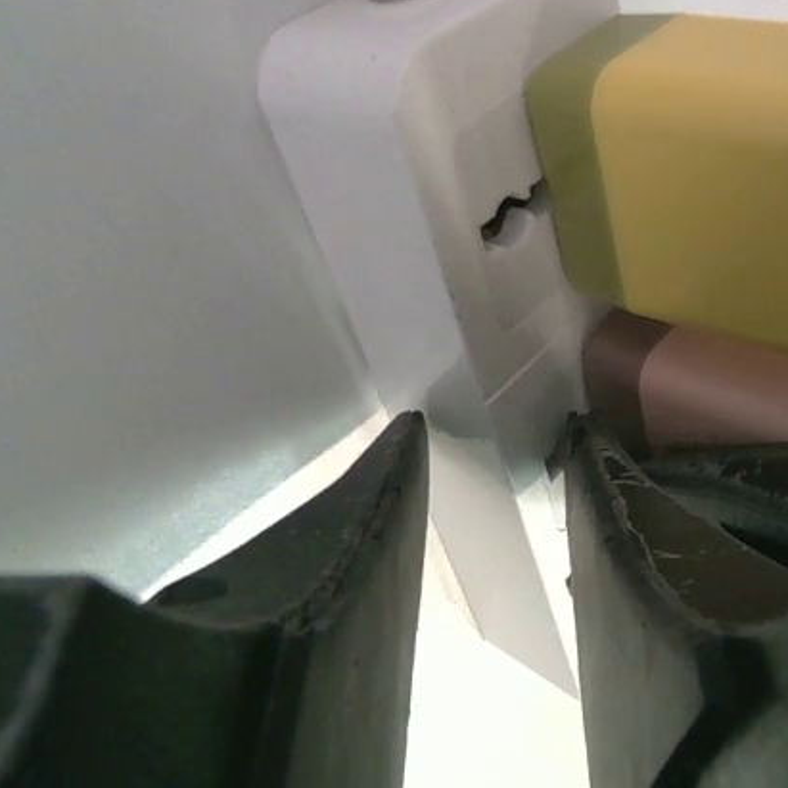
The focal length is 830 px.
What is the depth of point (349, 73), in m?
0.105
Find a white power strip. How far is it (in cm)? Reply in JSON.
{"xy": [390, 79], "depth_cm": 10.1}
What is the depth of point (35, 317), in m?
0.104
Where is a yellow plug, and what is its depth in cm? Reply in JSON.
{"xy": [718, 121], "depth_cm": 10.1}
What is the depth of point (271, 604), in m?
0.067
